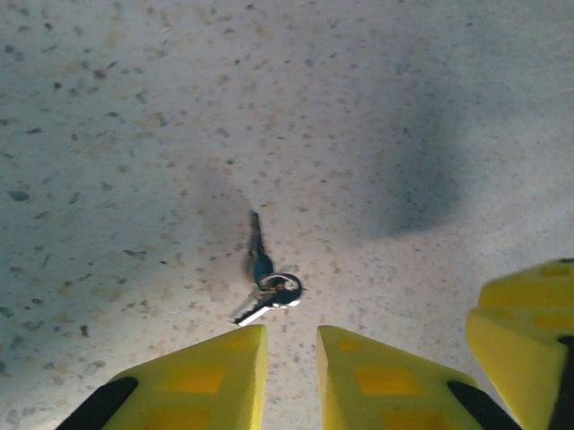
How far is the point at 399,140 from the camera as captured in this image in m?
0.194

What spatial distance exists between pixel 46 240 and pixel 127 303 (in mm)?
30

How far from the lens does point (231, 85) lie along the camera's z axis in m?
0.131

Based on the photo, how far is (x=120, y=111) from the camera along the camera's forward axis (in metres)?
0.109

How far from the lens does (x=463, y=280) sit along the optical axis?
0.807ft

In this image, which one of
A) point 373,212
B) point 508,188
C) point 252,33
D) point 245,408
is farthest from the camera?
point 508,188

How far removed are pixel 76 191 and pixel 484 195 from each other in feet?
0.861

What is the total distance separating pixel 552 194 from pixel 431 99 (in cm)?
23.3

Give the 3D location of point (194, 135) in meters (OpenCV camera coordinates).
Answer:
(-0.032, -0.028, 0.124)

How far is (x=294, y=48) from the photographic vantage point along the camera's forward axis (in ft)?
0.486

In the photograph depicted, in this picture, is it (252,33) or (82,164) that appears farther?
(252,33)

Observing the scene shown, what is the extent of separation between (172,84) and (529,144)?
0.318 m

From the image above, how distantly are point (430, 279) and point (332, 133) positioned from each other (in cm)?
11.9

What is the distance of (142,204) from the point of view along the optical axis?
114 millimetres

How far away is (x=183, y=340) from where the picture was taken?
0.125 m

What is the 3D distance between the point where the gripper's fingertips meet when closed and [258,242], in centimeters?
5.4

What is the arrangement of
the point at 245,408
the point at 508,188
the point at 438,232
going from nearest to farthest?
the point at 245,408 → the point at 438,232 → the point at 508,188

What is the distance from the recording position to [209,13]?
0.411ft

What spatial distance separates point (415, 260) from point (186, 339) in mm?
142

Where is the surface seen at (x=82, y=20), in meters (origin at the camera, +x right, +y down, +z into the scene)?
(-0.059, -0.057, 0.102)

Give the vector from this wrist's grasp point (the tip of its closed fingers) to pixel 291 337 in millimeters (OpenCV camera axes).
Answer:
(1, 19, 61)

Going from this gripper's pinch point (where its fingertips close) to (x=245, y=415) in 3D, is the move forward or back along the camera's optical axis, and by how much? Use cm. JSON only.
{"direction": "back", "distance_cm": 3.2}

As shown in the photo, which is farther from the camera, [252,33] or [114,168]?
[252,33]

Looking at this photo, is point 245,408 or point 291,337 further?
point 291,337

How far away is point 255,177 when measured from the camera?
0.456 feet

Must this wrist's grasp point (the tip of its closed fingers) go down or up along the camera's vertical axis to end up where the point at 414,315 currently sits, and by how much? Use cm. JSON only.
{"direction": "down", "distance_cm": 2.6}

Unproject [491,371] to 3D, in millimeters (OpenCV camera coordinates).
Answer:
(80, 61, 135)
